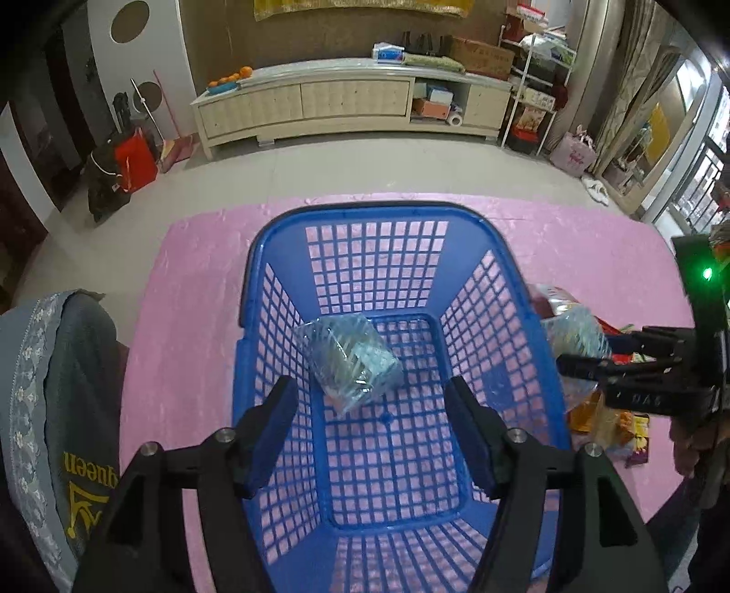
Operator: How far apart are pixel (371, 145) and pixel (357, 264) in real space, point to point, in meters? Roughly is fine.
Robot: approx. 1.29 m
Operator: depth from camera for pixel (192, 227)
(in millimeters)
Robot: approx. 356 mm
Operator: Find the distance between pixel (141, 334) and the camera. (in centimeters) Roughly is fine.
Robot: approx. 27 cm
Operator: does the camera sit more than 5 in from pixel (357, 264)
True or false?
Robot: true
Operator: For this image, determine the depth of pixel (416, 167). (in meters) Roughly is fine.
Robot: approx. 1.18 m
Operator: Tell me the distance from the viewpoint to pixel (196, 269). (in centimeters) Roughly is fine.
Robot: approx. 32 cm
